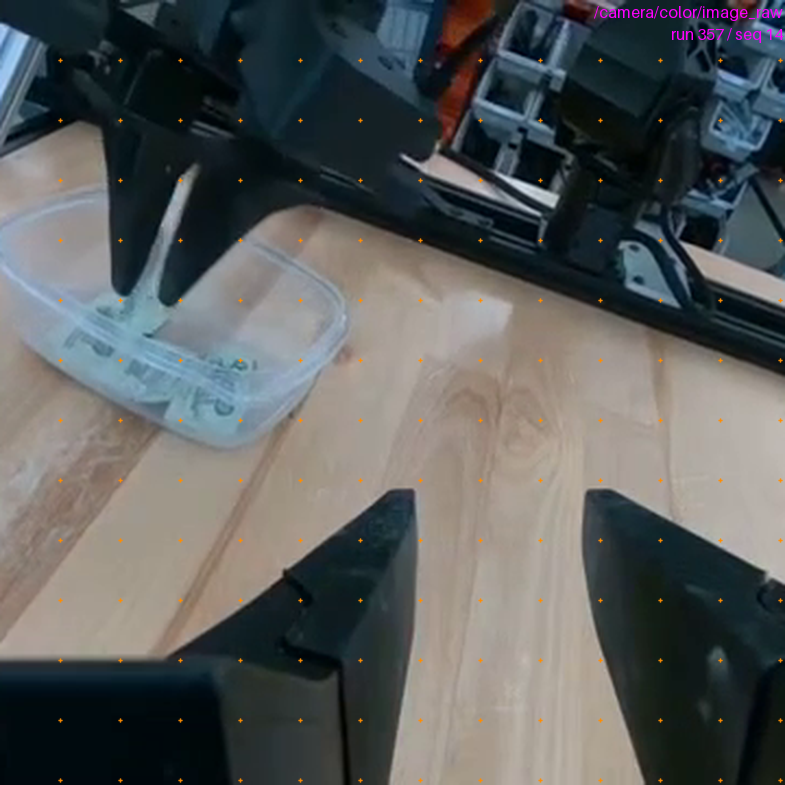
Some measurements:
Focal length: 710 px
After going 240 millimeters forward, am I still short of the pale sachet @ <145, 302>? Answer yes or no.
No.
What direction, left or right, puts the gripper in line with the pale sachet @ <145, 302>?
Left.
